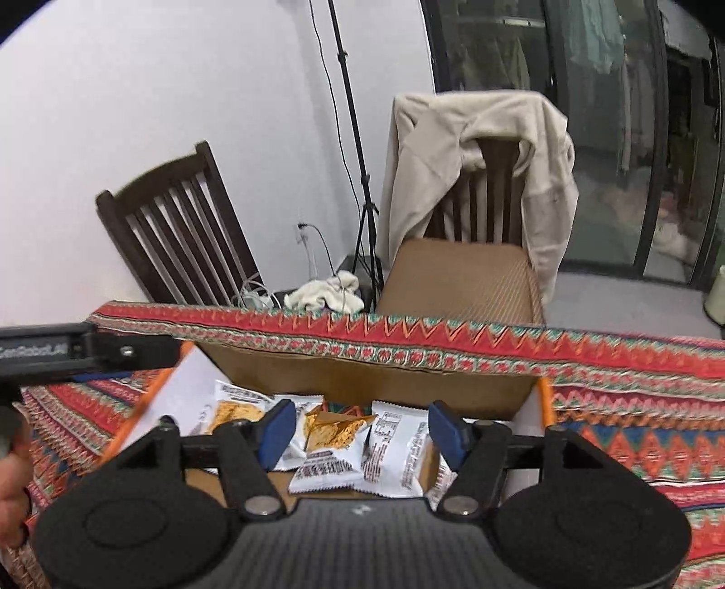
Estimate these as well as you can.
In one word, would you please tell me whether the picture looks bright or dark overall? Bright
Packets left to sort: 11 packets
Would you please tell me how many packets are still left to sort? 11 packets
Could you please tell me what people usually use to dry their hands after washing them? A towel
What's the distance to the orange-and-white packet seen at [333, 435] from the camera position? 24.8 centimetres, roughly.
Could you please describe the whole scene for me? An open box holding several small wrapped packets sits on a brightly patterned red cloth, with a black gripper in front of it. Behind the table are two dark wooden chairs, one with a pale garment draped over it, along with a thin black stand. A white wall and dark-framed glass doors are in the background.
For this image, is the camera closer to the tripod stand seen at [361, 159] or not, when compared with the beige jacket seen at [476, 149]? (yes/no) no
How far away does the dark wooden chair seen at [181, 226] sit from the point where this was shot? 78.2 centimetres from the camera.
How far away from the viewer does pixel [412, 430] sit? Its depth is about 25.8 centimetres.
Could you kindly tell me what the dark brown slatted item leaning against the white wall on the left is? A wooden chair
